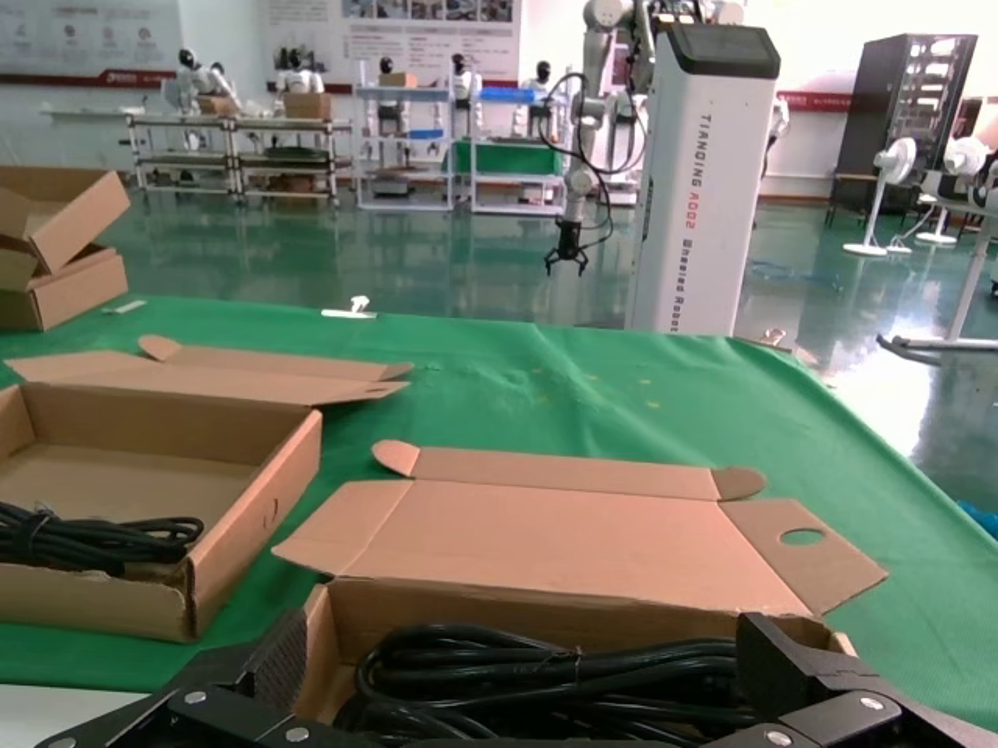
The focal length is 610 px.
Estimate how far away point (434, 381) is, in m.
0.722
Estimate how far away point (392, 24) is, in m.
4.722
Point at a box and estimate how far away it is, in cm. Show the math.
Position in the image: (569, 552)
Endpoints: (288, 559), (838, 535)
Span in the image = √((838 - 288)² + (559 - 535)²) = 551 px
Real span ≈ 36.1 cm
Depth = focal length · real span / span in the image = 610 · 36.1 / 551 = 40.0 cm
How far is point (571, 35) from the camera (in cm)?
467.7
